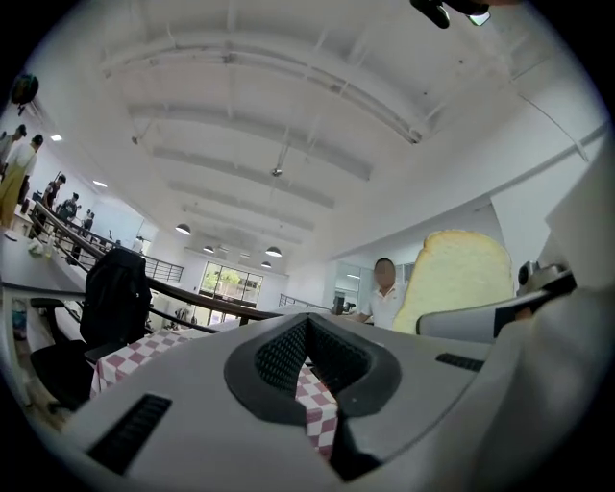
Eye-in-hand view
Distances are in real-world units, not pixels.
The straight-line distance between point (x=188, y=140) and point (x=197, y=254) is 507cm.
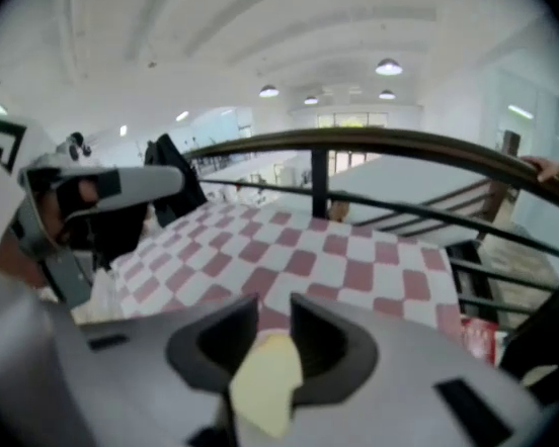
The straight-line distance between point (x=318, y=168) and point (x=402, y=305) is 46cm.
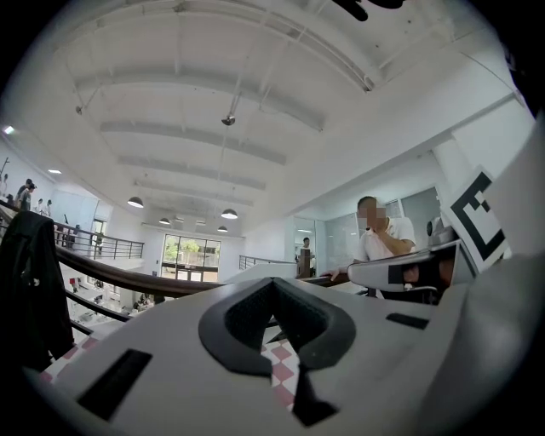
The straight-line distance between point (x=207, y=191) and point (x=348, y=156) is 481cm.
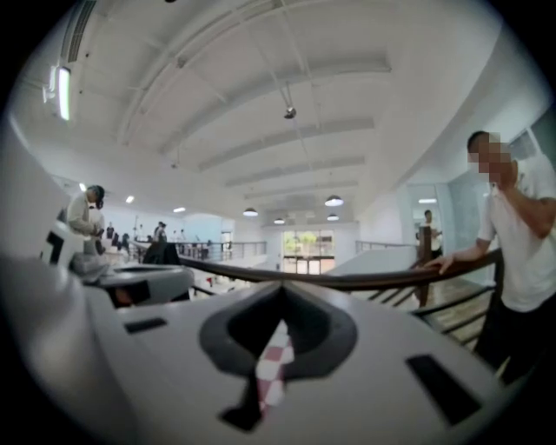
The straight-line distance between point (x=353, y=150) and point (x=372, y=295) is 360cm.
